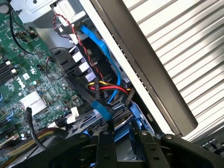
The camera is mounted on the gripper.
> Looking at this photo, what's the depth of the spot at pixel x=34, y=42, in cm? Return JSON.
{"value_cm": 31.1}
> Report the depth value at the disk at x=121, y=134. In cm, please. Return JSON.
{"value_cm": 21.6}
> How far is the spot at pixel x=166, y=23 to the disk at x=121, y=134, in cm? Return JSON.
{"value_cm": 29.4}
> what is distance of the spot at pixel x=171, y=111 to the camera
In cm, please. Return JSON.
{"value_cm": 17.3}
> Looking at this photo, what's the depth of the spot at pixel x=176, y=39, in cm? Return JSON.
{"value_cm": 34.8}
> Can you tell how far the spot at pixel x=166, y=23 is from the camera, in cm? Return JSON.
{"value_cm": 34.6}
